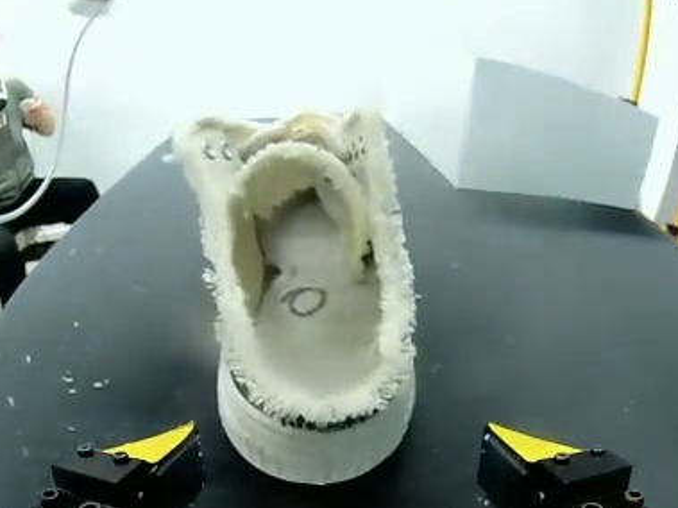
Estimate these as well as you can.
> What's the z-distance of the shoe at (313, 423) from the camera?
Roughly 98 mm.
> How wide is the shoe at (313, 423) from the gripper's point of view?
Something like 67 mm.
